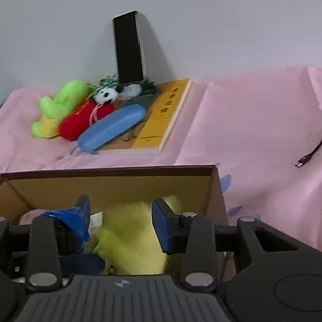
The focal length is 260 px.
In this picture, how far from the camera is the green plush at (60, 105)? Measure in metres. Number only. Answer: 0.628
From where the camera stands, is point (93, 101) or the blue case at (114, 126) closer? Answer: blue case at (114, 126)
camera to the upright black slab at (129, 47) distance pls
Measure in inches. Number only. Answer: 21.7
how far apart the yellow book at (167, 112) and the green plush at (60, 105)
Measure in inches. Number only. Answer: 11.3
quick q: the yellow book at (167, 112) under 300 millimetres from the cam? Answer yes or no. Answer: No
